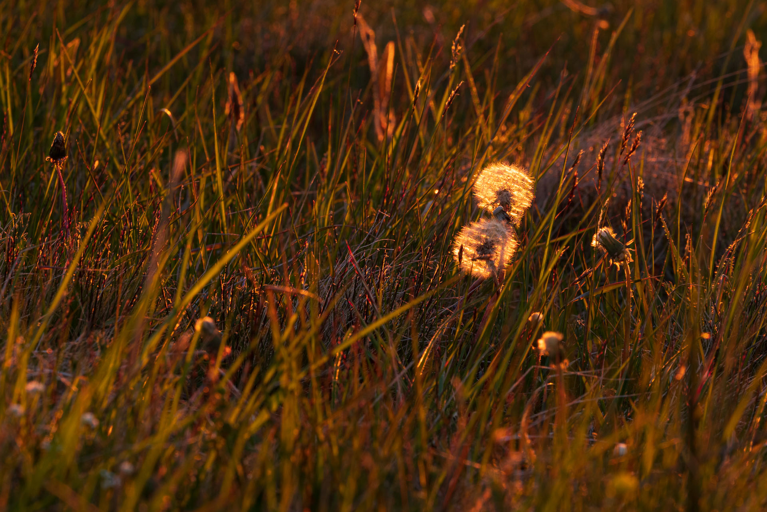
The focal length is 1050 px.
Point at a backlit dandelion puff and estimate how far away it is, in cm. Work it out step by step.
Pixel: (484, 247)
Edge pixels: (458, 263), (511, 232)
Span in the image = sqrt((511 - 458)^2 + (263 - 232)^2) = 61 px
Physical span: about 4.2 cm
Distance = focal length * physical span / span in the image = 1050 * 4.2 / 61 = 72.3 cm
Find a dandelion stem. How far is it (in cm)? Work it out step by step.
Pixel: (626, 310)
Edge pixels: (622, 361), (627, 260)
Span in the image = sqrt((627 - 622)^2 + (361 - 260)^2) = 101 px
Physical span: about 6.9 cm
Distance = focal length * physical span / span in the image = 1050 * 6.9 / 101 = 71.7 cm
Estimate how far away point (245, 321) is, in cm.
73.1
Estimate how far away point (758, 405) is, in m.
0.68
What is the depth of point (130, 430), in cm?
57.1
